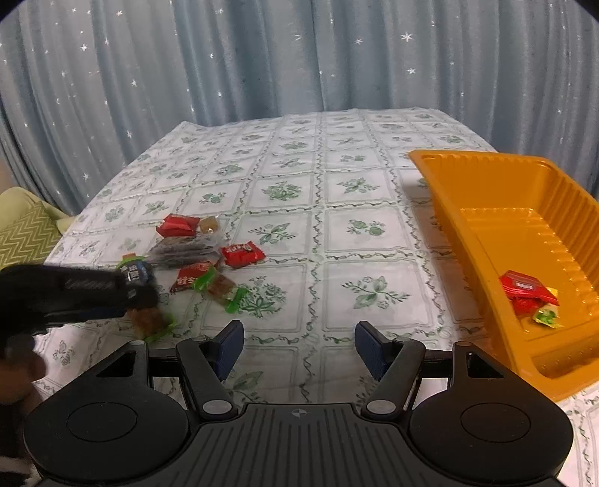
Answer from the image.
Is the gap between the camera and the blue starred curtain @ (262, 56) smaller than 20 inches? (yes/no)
No

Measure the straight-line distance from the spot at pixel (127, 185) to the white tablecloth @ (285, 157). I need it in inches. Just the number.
13.0

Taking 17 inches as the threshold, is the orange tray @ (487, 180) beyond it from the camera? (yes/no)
No

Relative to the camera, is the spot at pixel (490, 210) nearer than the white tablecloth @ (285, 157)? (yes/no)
Yes

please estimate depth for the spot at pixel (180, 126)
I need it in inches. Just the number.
28.0

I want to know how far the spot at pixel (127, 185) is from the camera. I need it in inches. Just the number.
19.2

